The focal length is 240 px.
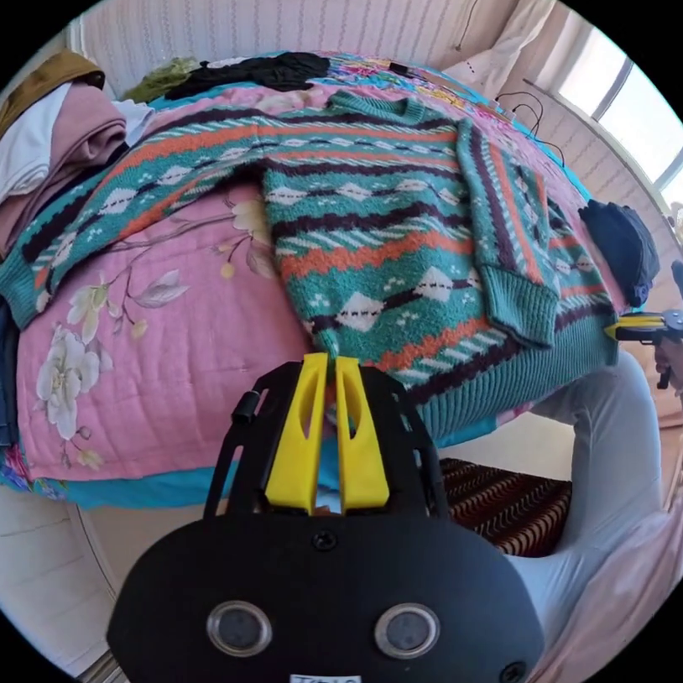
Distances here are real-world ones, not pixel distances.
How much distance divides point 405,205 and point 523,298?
0.165m

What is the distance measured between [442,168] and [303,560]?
1.458 feet

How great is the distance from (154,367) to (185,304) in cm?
6.4

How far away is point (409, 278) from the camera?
0.652ft

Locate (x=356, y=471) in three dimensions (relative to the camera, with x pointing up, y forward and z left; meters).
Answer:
(-0.040, 0.066, -0.005)

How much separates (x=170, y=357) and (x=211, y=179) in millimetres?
200

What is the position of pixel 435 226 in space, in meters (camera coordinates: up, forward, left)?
(0.119, 0.217, -0.097)

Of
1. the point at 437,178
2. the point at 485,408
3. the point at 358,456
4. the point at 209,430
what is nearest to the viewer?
the point at 358,456

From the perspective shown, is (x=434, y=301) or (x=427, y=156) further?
(x=427, y=156)

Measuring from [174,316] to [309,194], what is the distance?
179 mm

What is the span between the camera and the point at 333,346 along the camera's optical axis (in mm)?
176

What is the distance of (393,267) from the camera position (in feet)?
0.668

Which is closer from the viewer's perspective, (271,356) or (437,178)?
(271,356)

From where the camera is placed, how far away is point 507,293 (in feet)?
0.717

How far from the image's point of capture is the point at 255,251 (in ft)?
0.690

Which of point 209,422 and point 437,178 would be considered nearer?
point 209,422

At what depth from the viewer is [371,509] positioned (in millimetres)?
58

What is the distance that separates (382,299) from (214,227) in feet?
0.615

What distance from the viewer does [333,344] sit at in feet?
0.584

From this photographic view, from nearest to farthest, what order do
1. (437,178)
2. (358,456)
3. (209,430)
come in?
(358,456) → (209,430) → (437,178)

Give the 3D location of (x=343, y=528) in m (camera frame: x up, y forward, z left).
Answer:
(-0.044, 0.045, -0.001)

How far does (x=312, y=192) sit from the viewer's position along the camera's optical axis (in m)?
0.220

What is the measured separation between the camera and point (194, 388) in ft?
0.554
